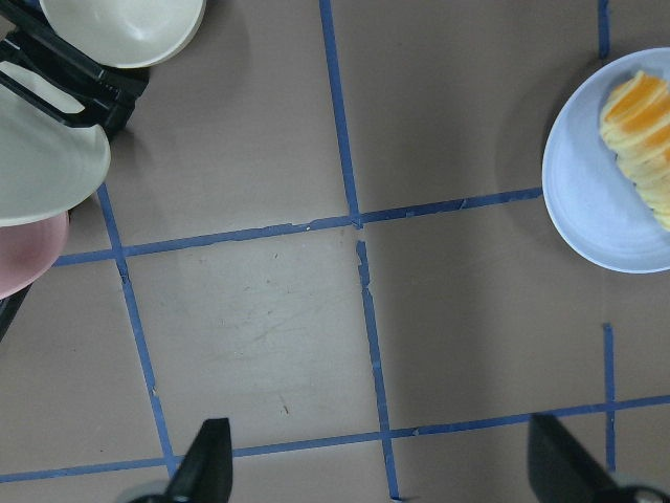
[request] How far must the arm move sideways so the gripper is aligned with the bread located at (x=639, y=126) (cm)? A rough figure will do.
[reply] 24 centimeters right
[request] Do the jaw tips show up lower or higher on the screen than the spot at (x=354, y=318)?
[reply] lower
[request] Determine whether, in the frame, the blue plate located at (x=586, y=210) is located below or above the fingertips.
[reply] above
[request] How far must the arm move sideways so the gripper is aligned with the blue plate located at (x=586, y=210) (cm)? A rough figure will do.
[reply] 22 centimeters right
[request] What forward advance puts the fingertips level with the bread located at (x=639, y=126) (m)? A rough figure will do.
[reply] 0.26 meters
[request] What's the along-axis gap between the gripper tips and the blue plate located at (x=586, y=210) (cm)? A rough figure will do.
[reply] 31 centimeters
